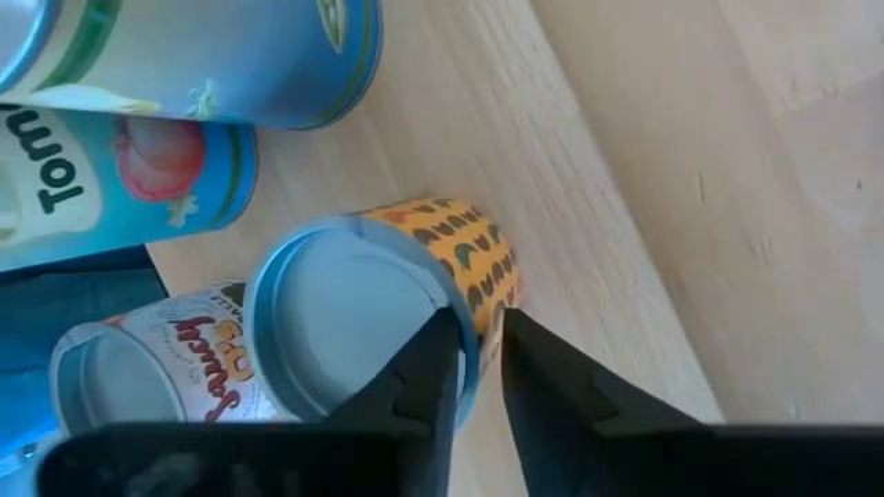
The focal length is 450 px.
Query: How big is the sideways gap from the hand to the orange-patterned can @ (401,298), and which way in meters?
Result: Left: 0.021 m
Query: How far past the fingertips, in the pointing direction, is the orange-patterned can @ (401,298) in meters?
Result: 0.009 m
